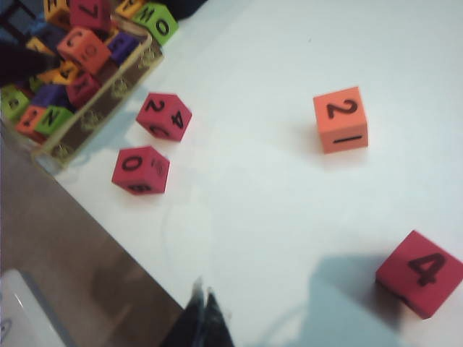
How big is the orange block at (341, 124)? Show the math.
Physical span ≈ 6.7 cm
Edges: (336, 91), (346, 149)
Span in pixels = √((346 - 336)² + (149 - 91)²) = 59 px
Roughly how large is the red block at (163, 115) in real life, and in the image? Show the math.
Physical span ≈ 7.0 cm
Edges: (142, 106), (187, 125)
Span in pixels = √((187 - 142)² + (125 - 106)²) = 49 px
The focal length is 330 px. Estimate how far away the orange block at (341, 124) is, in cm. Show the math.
Depth = focal length × physical span / span in pixels = 330 × 6.7 / 59 = 37.5 cm
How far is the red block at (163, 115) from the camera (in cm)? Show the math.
Depth = focal length × physical span / span in pixels = 330 × 7.0 / 49 = 47.1 cm
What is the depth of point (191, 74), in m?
0.55
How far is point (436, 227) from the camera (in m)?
0.32
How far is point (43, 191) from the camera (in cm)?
166.3
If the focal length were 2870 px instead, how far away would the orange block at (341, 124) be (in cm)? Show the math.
Depth = focal length × physical span / span in pixels = 2870 × 6.7 / 59 = 325.9 cm
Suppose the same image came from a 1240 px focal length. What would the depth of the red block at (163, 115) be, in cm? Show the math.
Depth = focal length × physical span / span in pixels = 1240 × 7.0 / 49 = 177.1 cm
